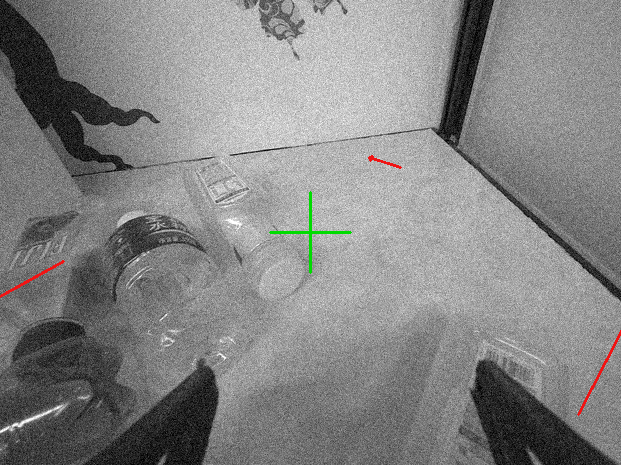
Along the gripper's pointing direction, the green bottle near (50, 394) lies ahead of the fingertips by 1.9 centimetres.
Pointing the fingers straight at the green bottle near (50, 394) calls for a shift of 13.9 centimetres left and 3.8 centimetres down.
